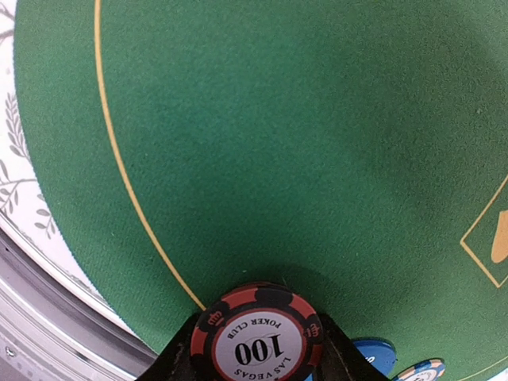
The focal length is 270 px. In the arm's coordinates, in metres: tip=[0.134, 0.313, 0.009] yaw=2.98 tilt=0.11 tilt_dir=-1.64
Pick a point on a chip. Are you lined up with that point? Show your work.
Chip: pixel (262, 332)
Spot straight below the gripper: (258, 327)
Offset right in the picture ≈ 0.002 m
Offset up in the picture ≈ 0.019 m
Picture right, in the arm's axes = (cos(yaw), sin(yaw)) = (cos(2.98), sin(2.98)) = (-0.987, 0.161)
Picture up, in the arm's axes = (-sin(yaw), cos(yaw)) = (-0.161, -0.987)
Move = offset right × picture right + offset up × picture up = 0.002 × (-0.987, 0.161) + 0.019 × (-0.161, -0.987) = (-0.005, -0.018) m
New position = tip + move = (0.134, 0.313) + (-0.005, -0.018) = (0.129, 0.295) m
Length of the move = √((-0.005)² + (-0.018)²) = 0.019 m
Lined up (within 0.02 m)? 0.019 < 0.02, so yes
